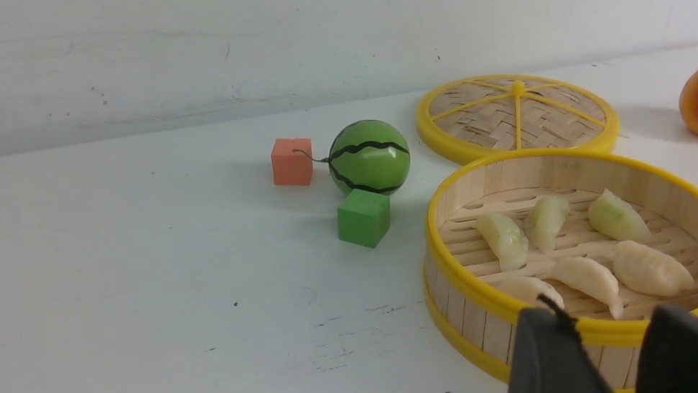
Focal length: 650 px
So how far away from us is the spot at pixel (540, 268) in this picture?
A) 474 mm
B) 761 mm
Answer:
A)
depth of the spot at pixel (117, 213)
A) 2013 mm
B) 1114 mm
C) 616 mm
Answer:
C)
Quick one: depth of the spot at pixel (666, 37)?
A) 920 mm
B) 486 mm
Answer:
A)
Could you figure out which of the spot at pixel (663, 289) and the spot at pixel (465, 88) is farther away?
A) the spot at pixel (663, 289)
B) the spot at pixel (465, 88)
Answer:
B)
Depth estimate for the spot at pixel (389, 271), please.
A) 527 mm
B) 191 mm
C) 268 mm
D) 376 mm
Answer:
A)
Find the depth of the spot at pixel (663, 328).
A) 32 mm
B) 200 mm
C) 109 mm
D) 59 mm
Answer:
C)
